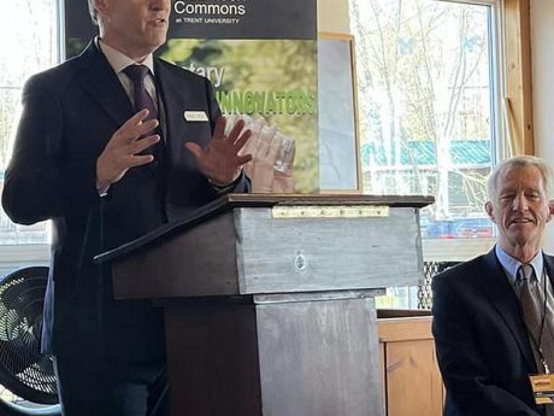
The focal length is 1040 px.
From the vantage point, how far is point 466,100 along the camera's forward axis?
15.9 ft

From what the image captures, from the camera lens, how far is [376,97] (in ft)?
14.9

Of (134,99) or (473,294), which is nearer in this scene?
(134,99)

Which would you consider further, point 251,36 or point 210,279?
point 251,36

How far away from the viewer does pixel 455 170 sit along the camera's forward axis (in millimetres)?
4766

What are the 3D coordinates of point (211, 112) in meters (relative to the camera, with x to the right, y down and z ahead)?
(-0.12, -0.17, 1.90)

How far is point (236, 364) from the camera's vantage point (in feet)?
4.38

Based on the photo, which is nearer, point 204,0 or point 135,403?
point 135,403

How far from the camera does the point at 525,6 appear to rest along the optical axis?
4.90 meters

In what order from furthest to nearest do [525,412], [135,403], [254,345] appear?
[525,412] > [135,403] > [254,345]

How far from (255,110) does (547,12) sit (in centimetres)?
208

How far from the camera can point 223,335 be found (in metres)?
1.36

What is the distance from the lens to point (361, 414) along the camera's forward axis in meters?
1.38

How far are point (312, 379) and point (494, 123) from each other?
3.76 meters

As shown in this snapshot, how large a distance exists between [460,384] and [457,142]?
2221 mm

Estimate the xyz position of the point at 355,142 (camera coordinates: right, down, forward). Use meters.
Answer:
(0.29, -0.24, 3.89)

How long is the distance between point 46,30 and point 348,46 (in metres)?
1.11

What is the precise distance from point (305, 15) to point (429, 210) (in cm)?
157

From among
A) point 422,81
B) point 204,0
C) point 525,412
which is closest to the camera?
point 525,412

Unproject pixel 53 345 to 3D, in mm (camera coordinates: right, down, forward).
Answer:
(-363, 223, 1699)

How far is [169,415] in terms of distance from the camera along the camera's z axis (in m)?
1.66

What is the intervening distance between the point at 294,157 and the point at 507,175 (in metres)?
0.72

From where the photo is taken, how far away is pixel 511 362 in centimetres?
273
